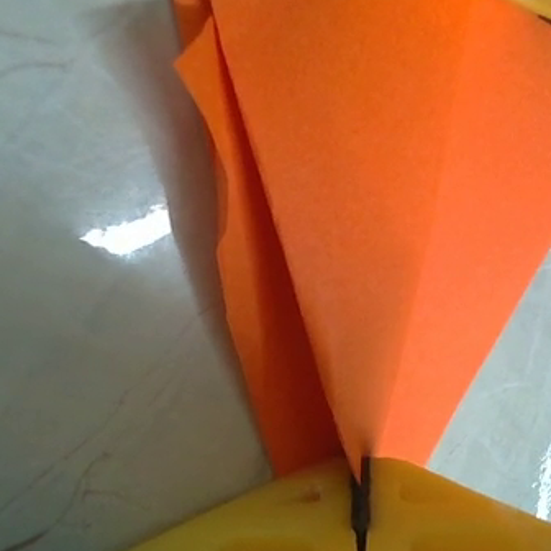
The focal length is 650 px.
(1) How far from the camera would you say the orange paper sheet near (423, 132) is?
(A) 2 centimetres
(B) 8 centimetres
(C) 1 centimetre
(D) 4 centimetres
Solution: B
(2) Calculate the tool-frame translation, excluding approach, that aligns the gripper with the orange paper sheet near (423, 132).
(A) right by 1 centimetre / down by 5 centimetres
(B) right by 1 centimetre / up by 5 centimetres
Solution: B
